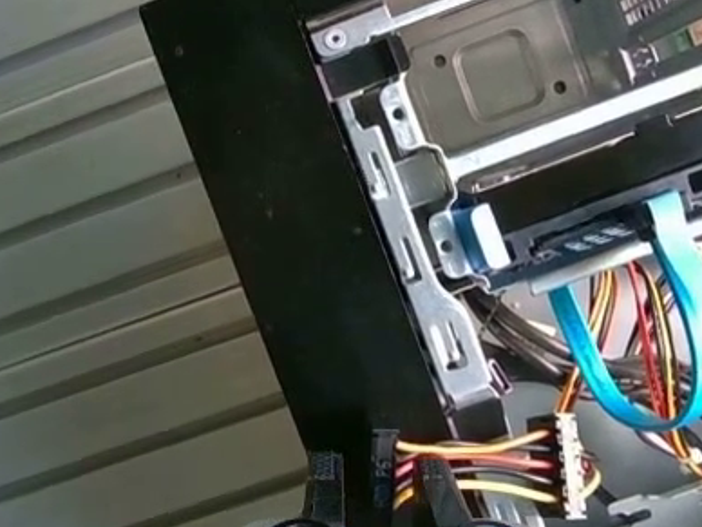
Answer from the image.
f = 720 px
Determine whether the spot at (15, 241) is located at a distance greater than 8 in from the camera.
Yes.
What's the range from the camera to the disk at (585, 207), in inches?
7.4 in.
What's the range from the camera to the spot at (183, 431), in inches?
14.1 in.
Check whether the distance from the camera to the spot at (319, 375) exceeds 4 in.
Yes.
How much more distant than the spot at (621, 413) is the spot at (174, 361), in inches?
5.4 in.
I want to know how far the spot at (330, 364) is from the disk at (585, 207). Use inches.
3.1 in.
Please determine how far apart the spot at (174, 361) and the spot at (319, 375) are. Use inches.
7.8 in.
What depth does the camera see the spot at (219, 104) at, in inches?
6.6 in.
